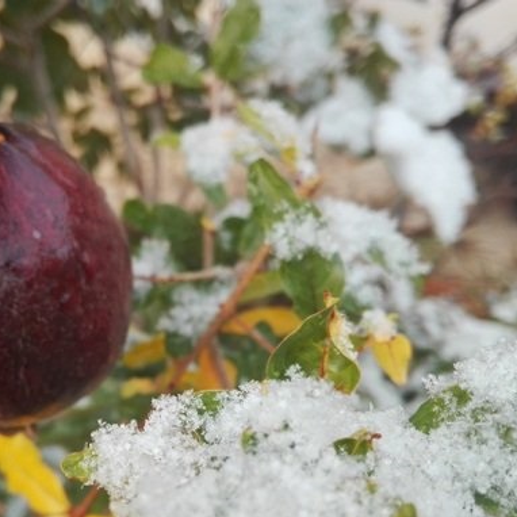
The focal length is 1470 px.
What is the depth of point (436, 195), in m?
0.629
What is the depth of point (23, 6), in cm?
60.8
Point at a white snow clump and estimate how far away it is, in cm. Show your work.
Position in the image: (356, 249)
Opposite edges: (286, 215), (413, 278)
Span in the image = sqrt((413 - 286)**2 + (278 - 215)**2) = 142 px
Actual span ~ 4.4 cm
Distance = focal length * actual span / span in the image = 1470 * 4.4 / 142 = 45.5 cm
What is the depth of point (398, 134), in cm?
61.9
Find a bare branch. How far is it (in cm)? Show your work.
Position in the image: (219, 316)
Opposite edges: (168, 390), (270, 245)
Span in the image = sqrt((270 - 168)**2 + (390 - 245)**2) = 177 px
Actual span ~ 5.3 cm
Distance = focal length * actual span / span in the image = 1470 * 5.3 / 177 = 44.0 cm
